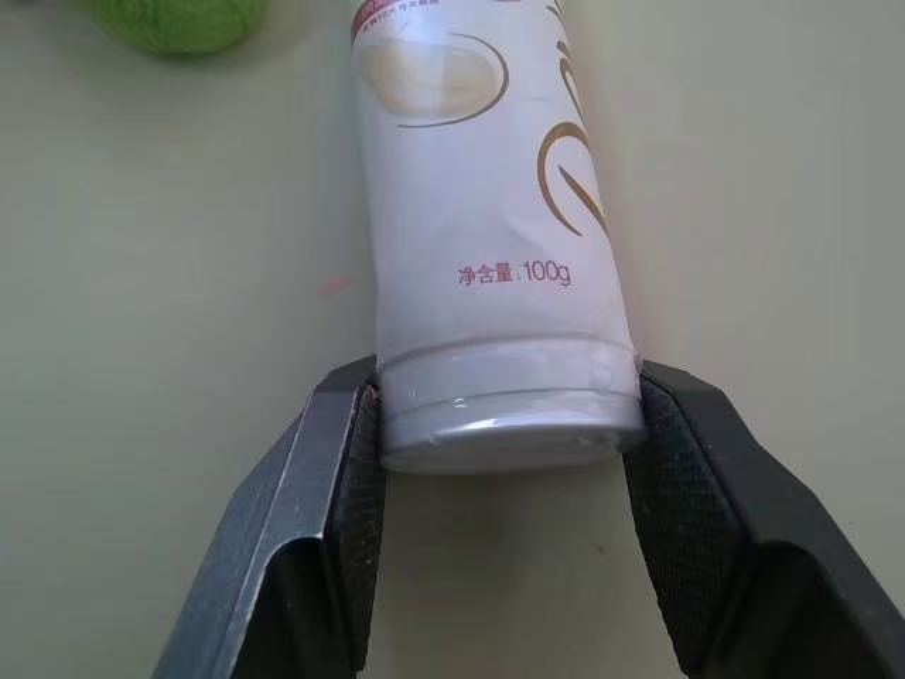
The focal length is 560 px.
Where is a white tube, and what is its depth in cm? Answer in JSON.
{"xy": [506, 364], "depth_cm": 7.7}
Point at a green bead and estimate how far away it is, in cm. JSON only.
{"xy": [161, 27], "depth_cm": 11.7}
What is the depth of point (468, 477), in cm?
9.3
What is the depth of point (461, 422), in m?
0.07
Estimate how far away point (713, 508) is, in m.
0.06
